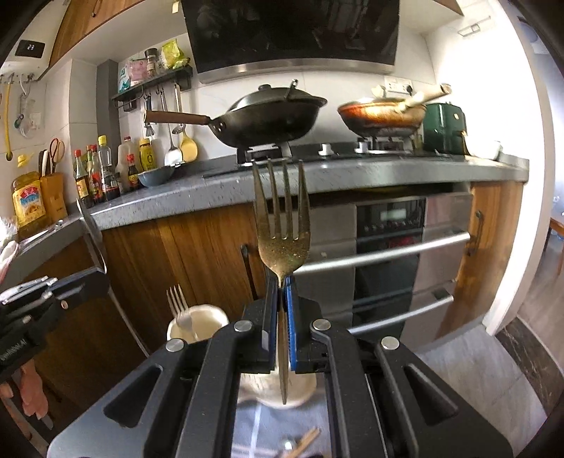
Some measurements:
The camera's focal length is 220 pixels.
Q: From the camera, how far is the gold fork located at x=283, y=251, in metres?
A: approximately 0.111 m
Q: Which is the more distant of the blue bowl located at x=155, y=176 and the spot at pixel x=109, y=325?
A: the blue bowl located at x=155, y=176
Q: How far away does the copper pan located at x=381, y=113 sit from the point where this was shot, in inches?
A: approximately 20.5 in
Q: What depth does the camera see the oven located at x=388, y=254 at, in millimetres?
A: approximately 426 mm
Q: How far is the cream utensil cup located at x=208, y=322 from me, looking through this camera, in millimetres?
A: approximately 264 mm
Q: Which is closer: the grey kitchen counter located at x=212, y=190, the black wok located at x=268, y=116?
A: the grey kitchen counter
